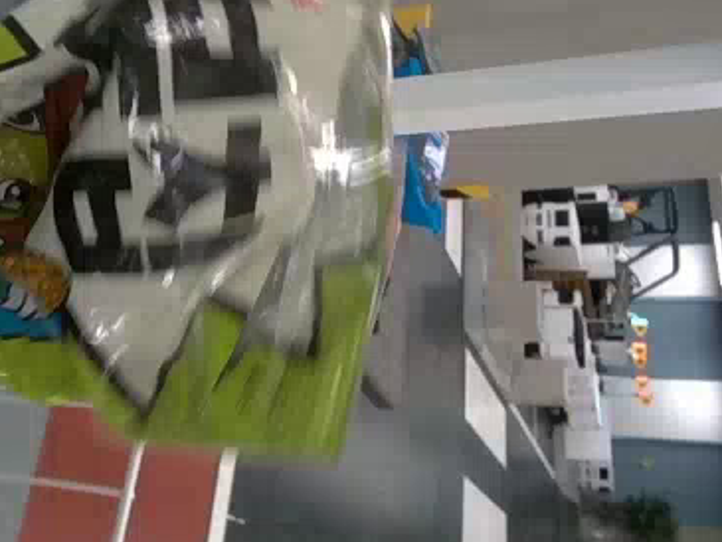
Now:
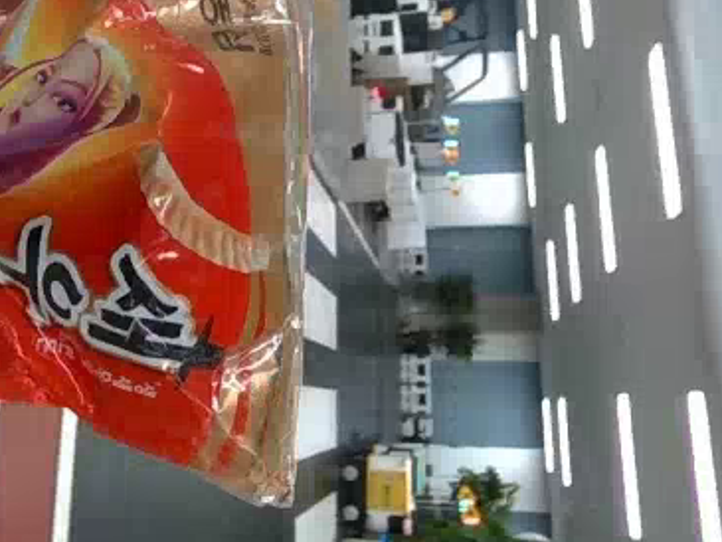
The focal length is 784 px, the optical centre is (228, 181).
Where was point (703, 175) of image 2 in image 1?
out of view
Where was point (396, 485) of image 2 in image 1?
out of view
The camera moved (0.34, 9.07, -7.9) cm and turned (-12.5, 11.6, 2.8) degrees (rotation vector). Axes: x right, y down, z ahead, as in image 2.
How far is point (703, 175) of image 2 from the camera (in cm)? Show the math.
Same point in image 1: out of view, so can't triangulate
Depth by eye ≈ 24.5 cm
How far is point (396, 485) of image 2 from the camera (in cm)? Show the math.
Same point in image 1: out of view, so can't triangulate
Depth by eye ≈ 679.0 cm
